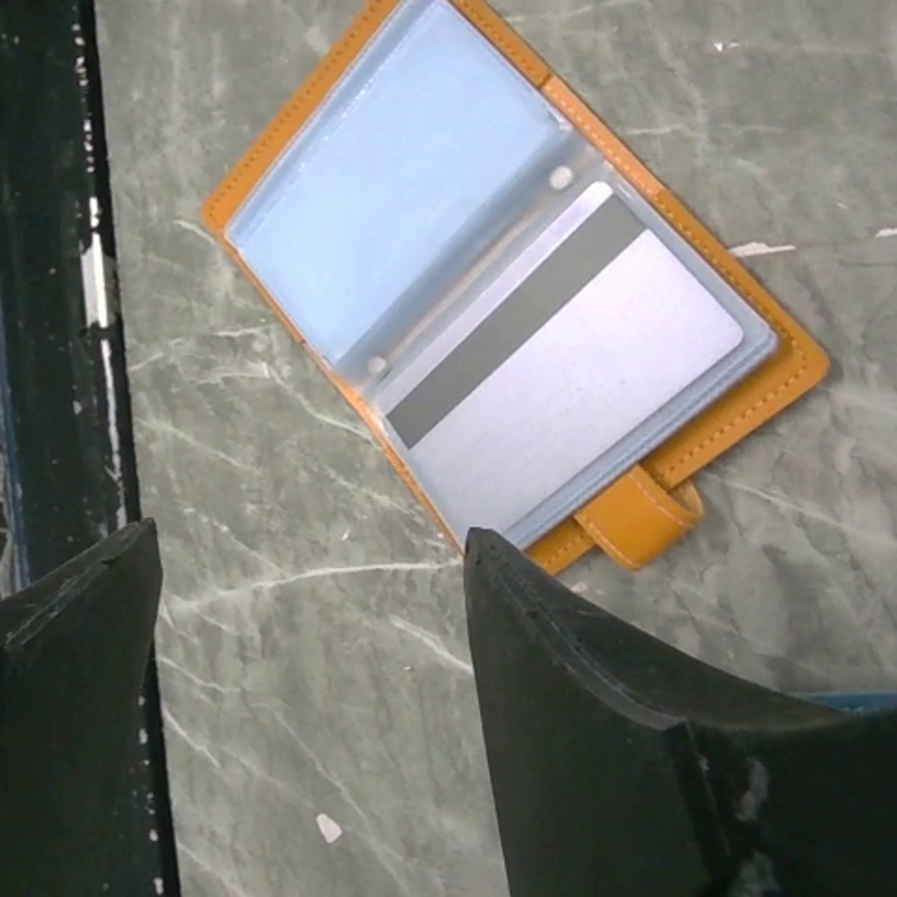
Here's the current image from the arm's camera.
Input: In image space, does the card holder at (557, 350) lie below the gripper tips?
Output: No.
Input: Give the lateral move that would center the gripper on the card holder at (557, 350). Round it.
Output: Approximately 6 centimetres right.
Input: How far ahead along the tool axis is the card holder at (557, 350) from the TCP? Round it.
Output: 7 centimetres or so.
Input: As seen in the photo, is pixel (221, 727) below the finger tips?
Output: Yes.
